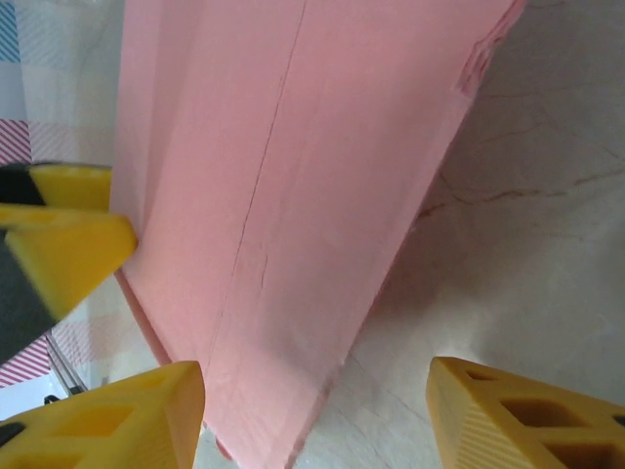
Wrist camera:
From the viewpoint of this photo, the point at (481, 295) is 9.6 centimetres away.
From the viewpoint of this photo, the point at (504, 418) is 6.3 centimetres away.
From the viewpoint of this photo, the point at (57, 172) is 19.2 centimetres away.
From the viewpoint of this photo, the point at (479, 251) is 9.6 centimetres away.
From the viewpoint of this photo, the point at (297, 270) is 10.5 centimetres away.
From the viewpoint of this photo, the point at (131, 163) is 15.2 centimetres away.
